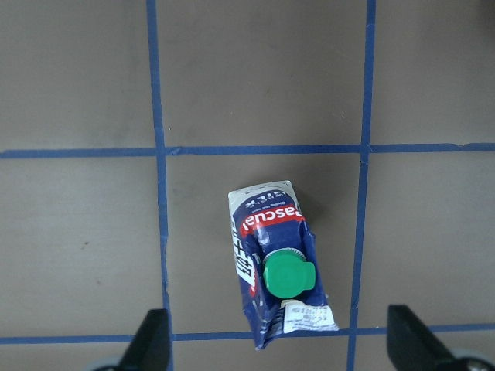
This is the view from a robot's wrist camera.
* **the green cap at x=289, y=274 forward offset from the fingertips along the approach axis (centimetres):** 7.8
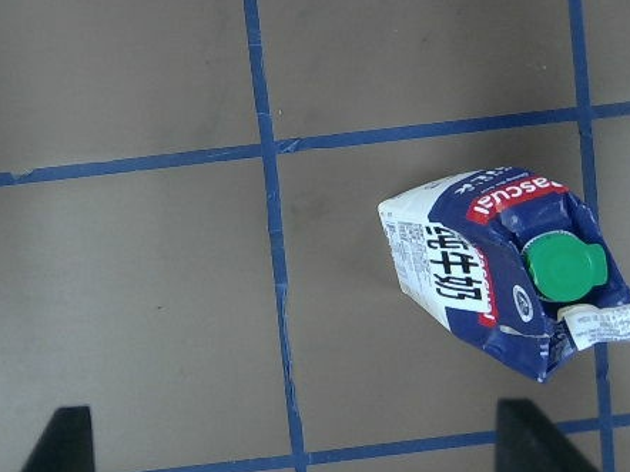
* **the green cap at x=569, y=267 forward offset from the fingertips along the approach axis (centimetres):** 14.4
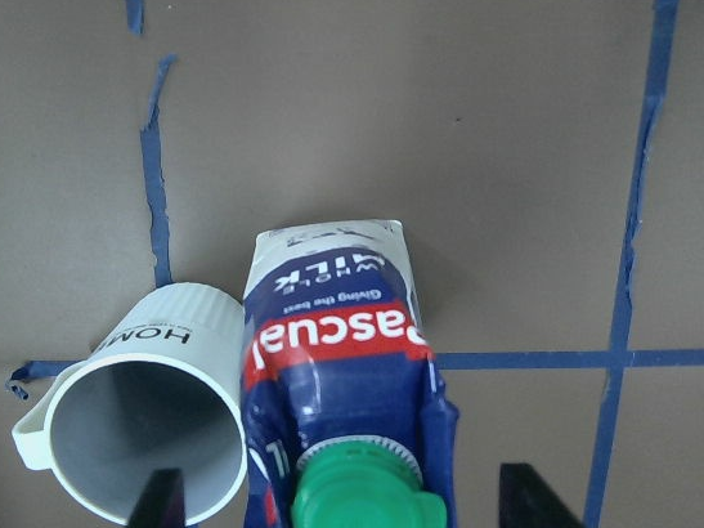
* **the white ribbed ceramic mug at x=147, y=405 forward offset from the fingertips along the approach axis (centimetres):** 14.8
